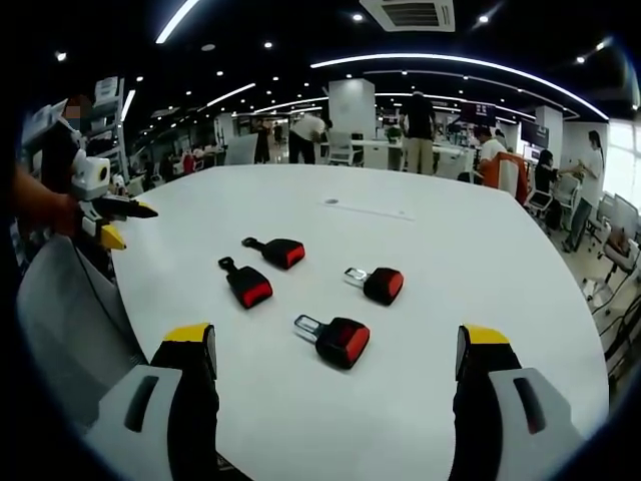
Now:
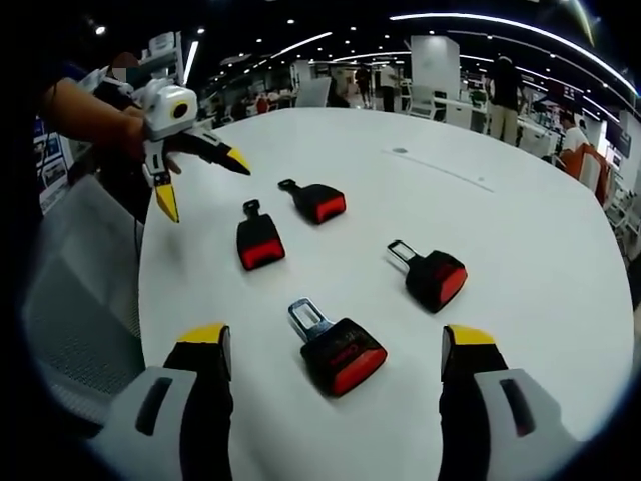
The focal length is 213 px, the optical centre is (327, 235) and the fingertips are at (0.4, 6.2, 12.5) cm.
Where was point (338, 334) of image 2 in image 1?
[336, 325]
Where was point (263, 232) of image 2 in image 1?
[253, 278]
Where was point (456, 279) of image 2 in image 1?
[396, 281]
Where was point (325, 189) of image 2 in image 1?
[285, 242]
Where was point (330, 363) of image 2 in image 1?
[339, 342]
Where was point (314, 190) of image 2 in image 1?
[277, 243]
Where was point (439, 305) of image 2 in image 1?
[390, 300]
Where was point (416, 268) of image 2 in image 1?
[368, 280]
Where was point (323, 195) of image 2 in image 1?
[286, 246]
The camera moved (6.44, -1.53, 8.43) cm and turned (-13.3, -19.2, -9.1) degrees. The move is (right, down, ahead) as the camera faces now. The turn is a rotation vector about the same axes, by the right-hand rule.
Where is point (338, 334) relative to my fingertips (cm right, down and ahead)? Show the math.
Match in image 1: (336, 325)
Lens distortion: small
With the camera's turn undone = (336, 325) rotated by (13.3, 19.2, 9.1) degrees = (397, 280)
Parallax in x = 397 - 338 = 59 px
Pixels from centre = 397 - 327 = 70 px
Depth = (focal length * move right - pixels from centre * move ahead) / parallax = (213 * 6.44 - 70 * 8.43) / 59 = (1371.72 - 590.1) / 59 = 781.62 / 59 = 13.2 cm
Right of the camera ≈ 0.7 cm
Down from the camera ≈ 6.6 cm
Offset = (right, down, depth) - fingertips = (0.7, 6.6, 13.2) - (0.4, 6.2, 12.5) = (0.3, 0.4, 0.7) cm
Between the fingers? maybe
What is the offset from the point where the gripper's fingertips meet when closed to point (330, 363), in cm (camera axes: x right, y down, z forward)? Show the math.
Match in image 1: (339, 342)
Lens distortion: significant, but it mostly cancels in the depth
With the camera's turn undone = (339, 342) rotated by (13.3, 19.2, 9.1) degrees = (397, 296)
Parallax in x = 397 - 330 = 67 px
Pixels from centre = 397 - 327 = 70 px
Depth = (focal length * move right - pixels from centre * move ahead) / parallax = (213 * 6.44 - 70 * 8.43) / 67 = (1371.72 - 590.1) / 67 = 781.62 / 67 = 11.7 cm
Right of the camera ≈ 0.2 cm
Down from the camera ≈ 8.1 cm
Offset = (right, down, depth) - fingertips = (0.2, 8.1, 11.7) - (0.4, 6.2, 12.5) = (-0.2, 1.9, -0.8) cm
Between the fingers? no
